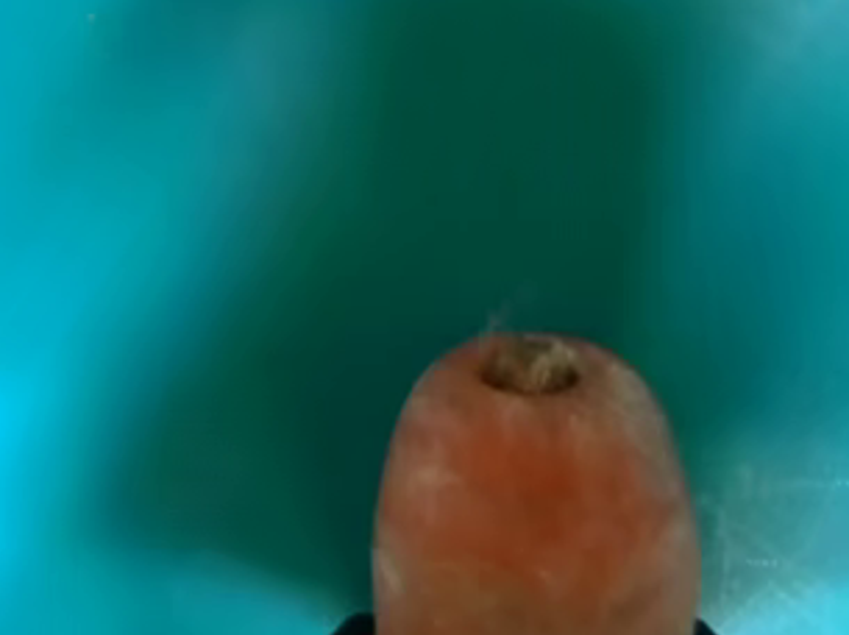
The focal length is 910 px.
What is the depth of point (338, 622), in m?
0.102
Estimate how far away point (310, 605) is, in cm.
10.1
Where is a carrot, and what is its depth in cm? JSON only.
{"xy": [538, 563], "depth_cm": 7.2}
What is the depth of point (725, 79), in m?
0.081
